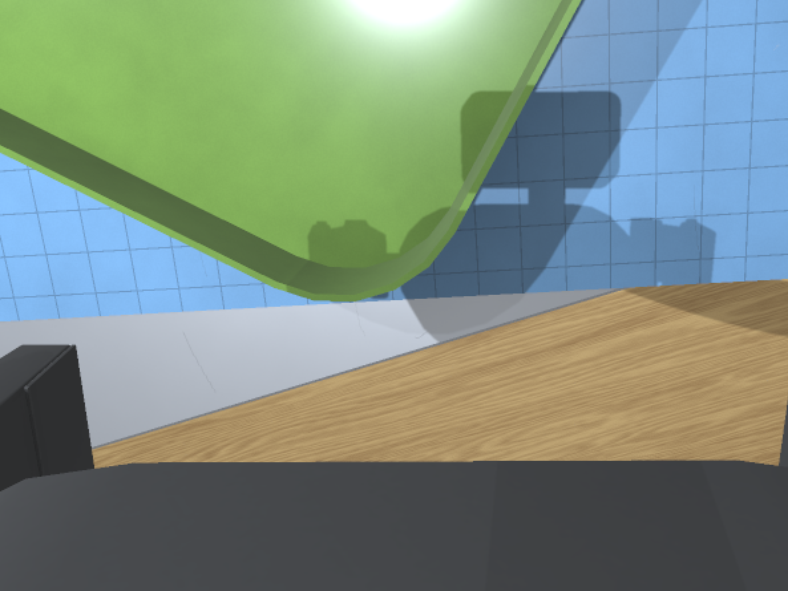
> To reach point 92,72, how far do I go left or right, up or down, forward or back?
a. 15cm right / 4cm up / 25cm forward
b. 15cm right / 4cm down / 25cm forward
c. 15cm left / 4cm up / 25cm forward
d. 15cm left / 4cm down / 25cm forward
c
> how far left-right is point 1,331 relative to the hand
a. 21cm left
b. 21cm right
a
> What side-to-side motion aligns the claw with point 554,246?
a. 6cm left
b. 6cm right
b
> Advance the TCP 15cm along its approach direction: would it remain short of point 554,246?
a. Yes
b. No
a
